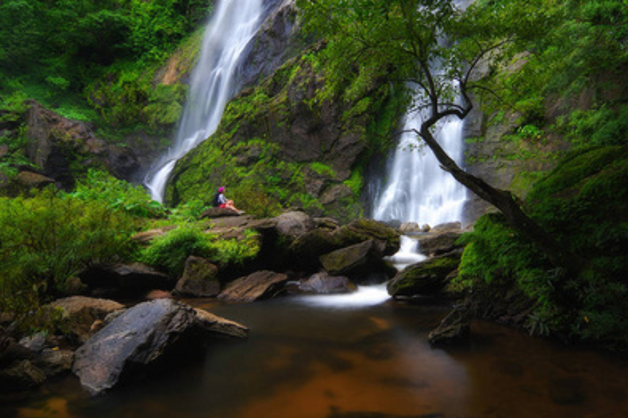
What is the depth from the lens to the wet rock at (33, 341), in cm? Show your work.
Edge pixels: (19, 344), (47, 334)
Physical size across the line of sight ≈ 37.1 cm
Size in pixels = √((47 - 19)² + (344 - 334)²) = 30 px
Focal length ≈ 380 px
Distance = focal length · physical size / size in pixels = 380 · 37.1 / 30 = 469.9 cm
